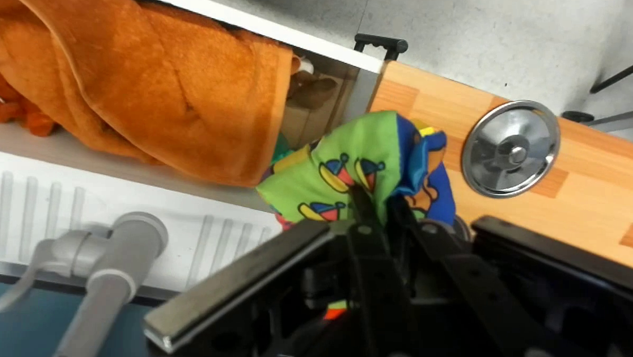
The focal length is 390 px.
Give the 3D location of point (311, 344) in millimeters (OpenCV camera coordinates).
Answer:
(-1, 35, 83)

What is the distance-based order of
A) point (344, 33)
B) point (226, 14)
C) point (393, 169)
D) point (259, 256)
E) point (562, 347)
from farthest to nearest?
point (344, 33) > point (226, 14) > point (393, 169) > point (259, 256) > point (562, 347)

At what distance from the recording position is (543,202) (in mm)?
398

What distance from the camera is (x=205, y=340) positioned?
0.08 m

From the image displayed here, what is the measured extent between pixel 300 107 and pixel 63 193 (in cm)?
25.2

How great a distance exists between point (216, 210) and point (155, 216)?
0.06 metres

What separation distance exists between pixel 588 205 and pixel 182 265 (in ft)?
1.44

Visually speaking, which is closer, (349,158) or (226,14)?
(349,158)

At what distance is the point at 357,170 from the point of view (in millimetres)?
163

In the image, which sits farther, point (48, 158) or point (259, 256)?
point (48, 158)

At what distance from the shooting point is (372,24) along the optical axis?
0.91 metres

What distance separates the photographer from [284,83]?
0.36m

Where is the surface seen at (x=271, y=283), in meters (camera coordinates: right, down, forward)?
(-0.011, 0.026, 0.098)

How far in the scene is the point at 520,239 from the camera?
118mm

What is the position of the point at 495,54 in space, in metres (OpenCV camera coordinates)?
(0.458, -0.318, 0.989)

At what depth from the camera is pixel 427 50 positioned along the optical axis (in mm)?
951

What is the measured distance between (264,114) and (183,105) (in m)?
0.08

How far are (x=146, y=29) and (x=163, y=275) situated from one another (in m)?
0.26

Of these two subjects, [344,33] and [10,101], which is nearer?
[10,101]

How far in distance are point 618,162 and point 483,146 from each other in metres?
0.15

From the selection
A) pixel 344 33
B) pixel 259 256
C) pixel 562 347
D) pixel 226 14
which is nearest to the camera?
pixel 562 347

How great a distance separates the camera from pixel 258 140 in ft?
1.23

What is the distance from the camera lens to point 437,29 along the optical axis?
93.9 centimetres
